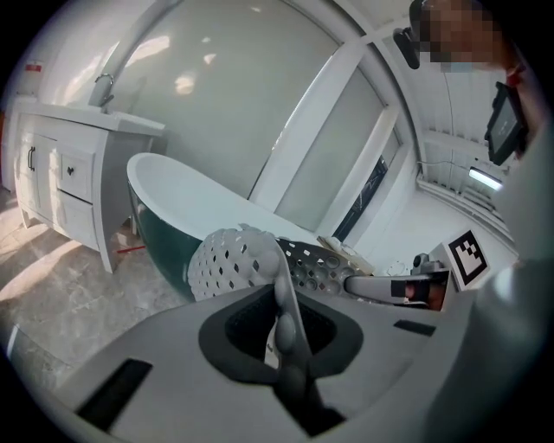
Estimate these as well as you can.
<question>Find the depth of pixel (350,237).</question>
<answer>219.8 cm</answer>
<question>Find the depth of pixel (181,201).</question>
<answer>69.9 cm</answer>
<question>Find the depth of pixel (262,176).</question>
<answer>111.8 cm</answer>
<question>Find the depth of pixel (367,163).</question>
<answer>135.6 cm</answer>
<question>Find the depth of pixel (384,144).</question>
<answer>124.2 cm</answer>
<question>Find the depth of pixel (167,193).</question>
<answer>58.8 cm</answer>
